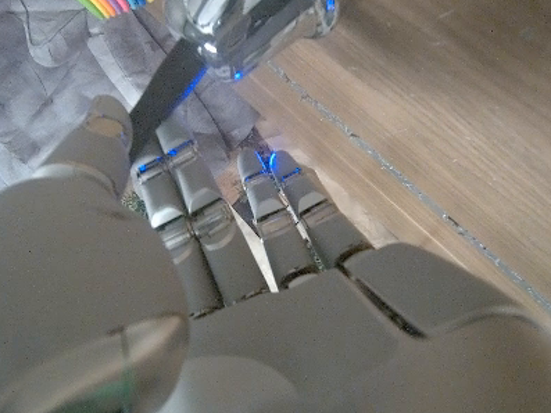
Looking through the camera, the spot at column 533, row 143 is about 0.15 m away.
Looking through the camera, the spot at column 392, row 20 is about 0.15 m away.
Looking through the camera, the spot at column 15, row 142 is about 0.61 m away.
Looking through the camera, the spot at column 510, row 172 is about 0.18 m away.
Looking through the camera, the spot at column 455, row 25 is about 0.13 m away.
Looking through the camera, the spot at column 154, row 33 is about 0.60 m away.
